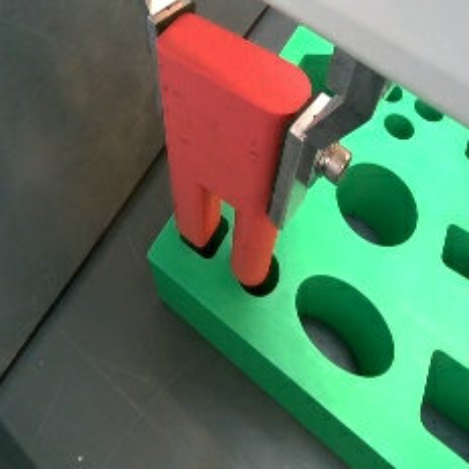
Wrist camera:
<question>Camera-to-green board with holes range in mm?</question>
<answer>Depth: 203 millimetres.</answer>
